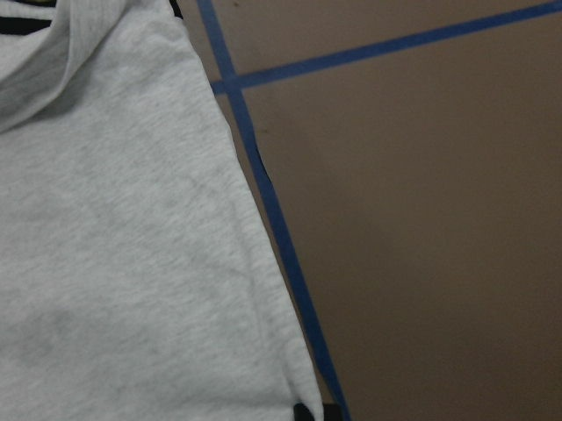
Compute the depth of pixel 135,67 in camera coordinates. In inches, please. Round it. 10 inches
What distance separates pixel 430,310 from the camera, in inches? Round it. 10 inches
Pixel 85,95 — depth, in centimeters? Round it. 25 centimeters
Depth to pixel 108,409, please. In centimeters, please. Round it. 22 centimeters
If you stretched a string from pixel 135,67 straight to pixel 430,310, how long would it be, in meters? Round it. 0.24 meters
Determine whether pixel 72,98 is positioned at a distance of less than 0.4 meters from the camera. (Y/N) Y
